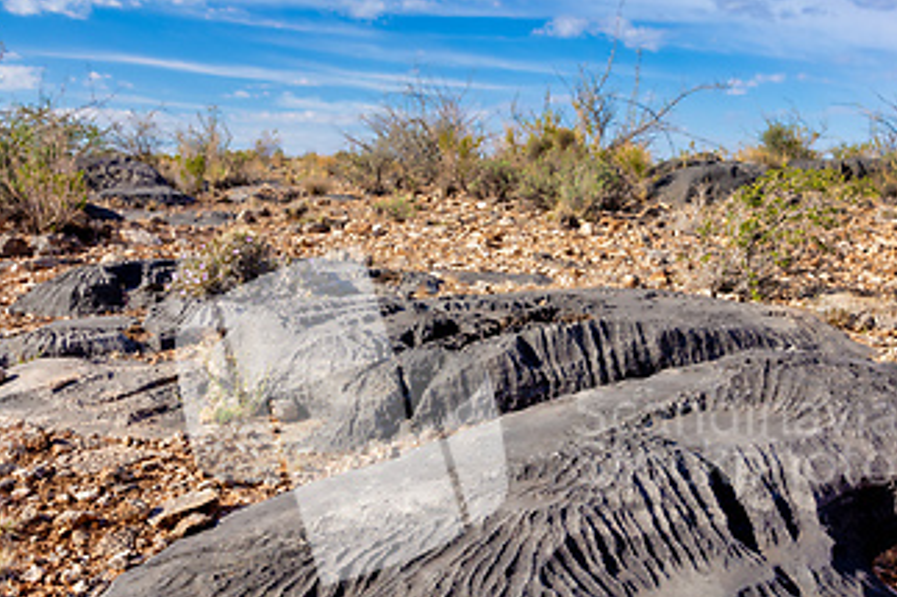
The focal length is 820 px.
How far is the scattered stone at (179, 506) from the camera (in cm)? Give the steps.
Opposite edges: (149, 523), (218, 492)
Actual span ~ 35.7 cm
Span in the image = sqrt((218 - 149)**2 + (523 - 492)**2) = 76 px
Distance from the camera = focal length * actual span / span in the image = 820 * 35.7 / 76 = 385.2 cm
